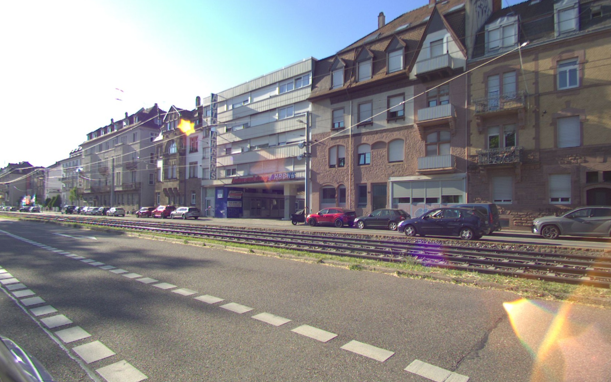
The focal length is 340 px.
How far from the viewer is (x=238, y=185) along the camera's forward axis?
41.2m

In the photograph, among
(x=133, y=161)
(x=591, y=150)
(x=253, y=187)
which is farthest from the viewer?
(x=133, y=161)

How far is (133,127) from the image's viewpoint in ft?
200

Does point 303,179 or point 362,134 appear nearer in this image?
point 362,134

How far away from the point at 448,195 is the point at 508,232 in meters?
11.0

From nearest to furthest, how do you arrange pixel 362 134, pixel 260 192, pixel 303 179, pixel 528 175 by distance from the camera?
pixel 528 175 → pixel 362 134 → pixel 303 179 → pixel 260 192

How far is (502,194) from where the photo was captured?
23009 millimetres

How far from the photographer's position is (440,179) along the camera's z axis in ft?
83.5

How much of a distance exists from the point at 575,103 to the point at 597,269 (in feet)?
53.5

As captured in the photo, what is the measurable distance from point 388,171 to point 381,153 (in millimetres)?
1650

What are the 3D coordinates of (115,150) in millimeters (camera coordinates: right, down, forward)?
(-36009, -7522, 65247)

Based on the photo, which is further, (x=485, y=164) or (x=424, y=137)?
(x=424, y=137)

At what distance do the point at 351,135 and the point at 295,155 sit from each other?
7002 mm

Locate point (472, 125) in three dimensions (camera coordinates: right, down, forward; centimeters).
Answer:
(1168, -443, 2414)

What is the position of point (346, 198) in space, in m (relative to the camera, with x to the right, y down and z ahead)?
(3.67, 0.65, 31.13)

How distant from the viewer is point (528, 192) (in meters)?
21.9

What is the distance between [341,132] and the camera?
31.7 metres

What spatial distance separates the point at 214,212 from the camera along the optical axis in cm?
4483

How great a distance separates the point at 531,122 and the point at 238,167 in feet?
99.2

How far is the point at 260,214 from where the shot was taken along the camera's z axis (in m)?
47.2

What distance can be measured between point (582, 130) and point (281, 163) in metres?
25.3

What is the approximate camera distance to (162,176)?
52.3m

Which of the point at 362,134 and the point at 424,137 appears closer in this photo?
the point at 424,137
